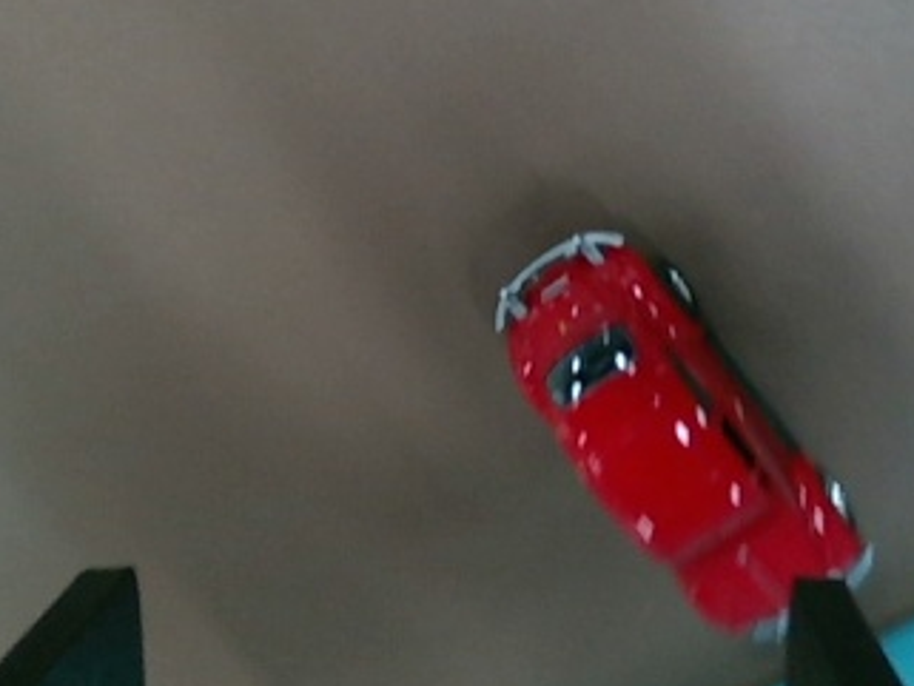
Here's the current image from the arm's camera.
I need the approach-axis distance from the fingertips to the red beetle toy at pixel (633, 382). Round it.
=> Roughly 4 inches.
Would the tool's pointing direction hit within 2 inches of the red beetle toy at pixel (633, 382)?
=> yes
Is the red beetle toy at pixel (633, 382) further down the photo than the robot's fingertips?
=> No.
